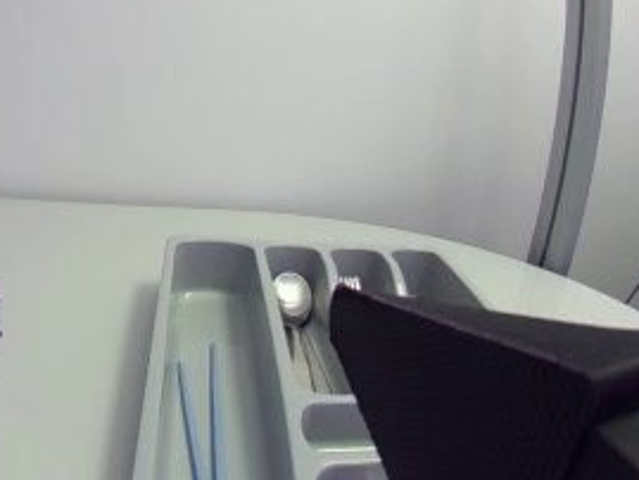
Looking at this photo, is the organizer @ 148,428 farther from the camera than the surface at 564,127? Answer: no
Hey, which is nearer the camera, the surface at 203,340 or the surface at 393,222? Answer: the surface at 203,340
Between the surface at 15,77 and the surface at 416,293, which is at greater depth? Answer: the surface at 15,77
